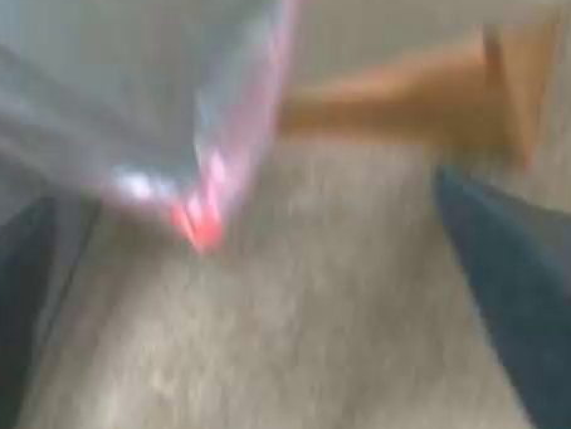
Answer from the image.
### depth of pixel [421, 378]
I need it in centimeters. Just the number.
52.5

### Pixel [99, 240] is further than pixel [455, 133] by how much, in centimeters? Just the number.
19.6

### ok so pixel [371, 156] and pixel [418, 355], which one is further away from the camera in this shot
pixel [371, 156]

### How far would I have to move to get from pixel [421, 378] to pixel [371, 156] in a straight line, in centimeters? Just the number.
18.8

### From this vantage point, how far off is pixel [393, 131], in centimeters? Just the number.
62.3

### need distance pixel [455, 133] to pixel [522, 112]
I need it in centimeters. Just the number.
6.0

### What's the depth of pixel [522, 112] in this frame, in centimeters? Just the number.
54.9

